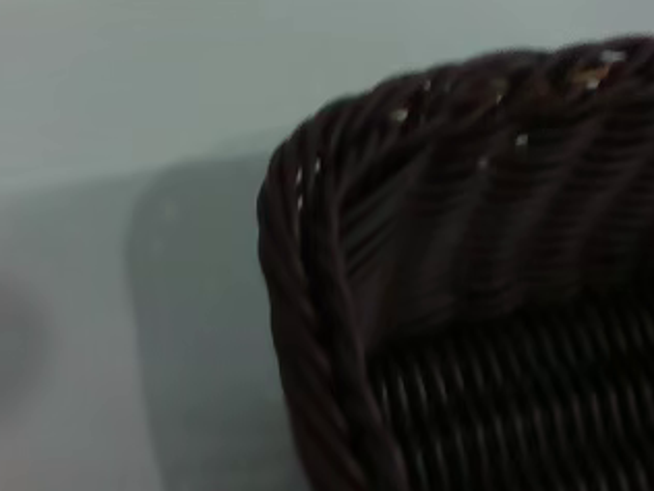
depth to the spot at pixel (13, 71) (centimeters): 38.9
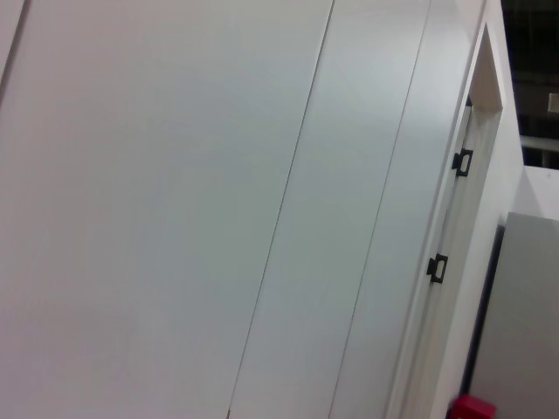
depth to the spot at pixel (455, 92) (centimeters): 140.8
